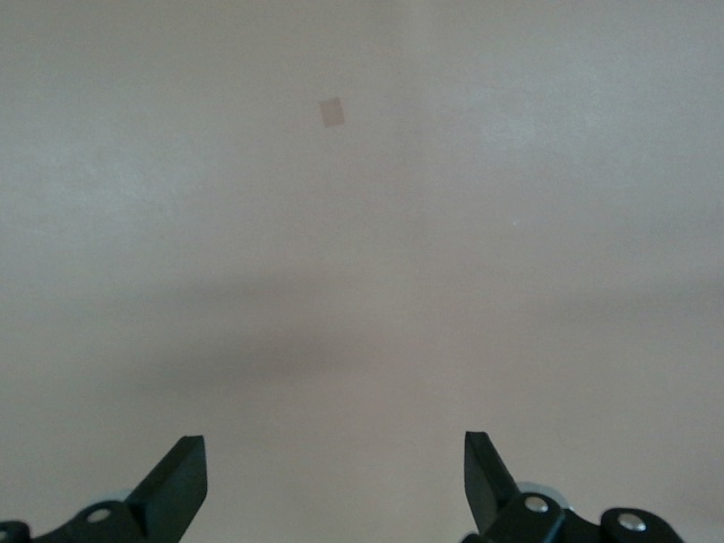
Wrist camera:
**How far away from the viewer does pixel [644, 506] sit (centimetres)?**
57.0

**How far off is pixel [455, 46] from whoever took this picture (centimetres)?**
47.0

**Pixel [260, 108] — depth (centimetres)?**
49.0

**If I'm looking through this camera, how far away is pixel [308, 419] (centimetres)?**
56.3

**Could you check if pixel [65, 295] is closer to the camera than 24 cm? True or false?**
false

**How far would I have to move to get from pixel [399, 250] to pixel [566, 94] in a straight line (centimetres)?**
25.0

